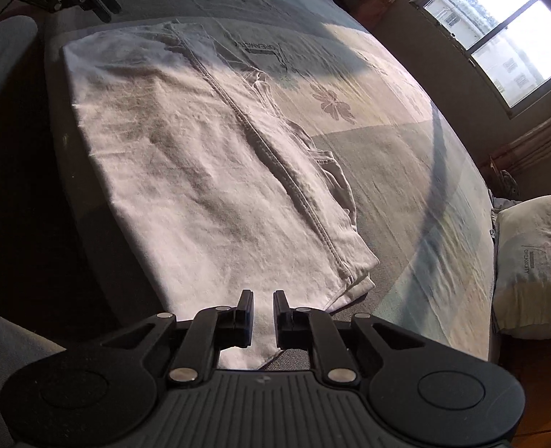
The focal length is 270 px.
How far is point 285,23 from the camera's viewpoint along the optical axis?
1.783 feet

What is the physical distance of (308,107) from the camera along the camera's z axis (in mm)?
398

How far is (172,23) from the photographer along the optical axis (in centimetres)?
32.2

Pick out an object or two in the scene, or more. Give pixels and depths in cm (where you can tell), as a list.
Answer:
- pillow [528,261]
- window [489,35]
- pale flowered bed sheet [398,150]: 51.0 cm

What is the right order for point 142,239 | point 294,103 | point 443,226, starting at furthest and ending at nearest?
point 443,226, point 294,103, point 142,239

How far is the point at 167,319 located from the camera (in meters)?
0.084

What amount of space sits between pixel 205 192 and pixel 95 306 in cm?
13.9

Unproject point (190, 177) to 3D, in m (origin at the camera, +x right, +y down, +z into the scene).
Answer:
(-0.078, -0.043, 0.239)

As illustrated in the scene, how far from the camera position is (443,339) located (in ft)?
1.141

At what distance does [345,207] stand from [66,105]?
346 mm

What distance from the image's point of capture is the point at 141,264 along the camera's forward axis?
0.188 m

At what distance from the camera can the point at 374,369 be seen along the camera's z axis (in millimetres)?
61

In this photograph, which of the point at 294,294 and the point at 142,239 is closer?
the point at 142,239

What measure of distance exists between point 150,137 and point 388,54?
53.56 inches

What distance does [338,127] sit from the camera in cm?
41.9

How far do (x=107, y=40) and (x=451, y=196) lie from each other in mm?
789

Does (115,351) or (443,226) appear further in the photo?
(443,226)

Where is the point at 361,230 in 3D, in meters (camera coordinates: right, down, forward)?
(0.110, 0.008, 0.334)
